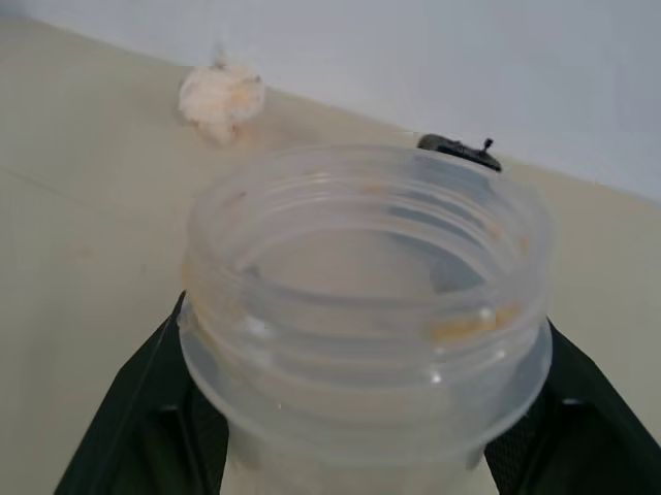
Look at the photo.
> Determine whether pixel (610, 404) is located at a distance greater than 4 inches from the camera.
Nope
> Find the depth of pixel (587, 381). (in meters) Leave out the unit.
0.065
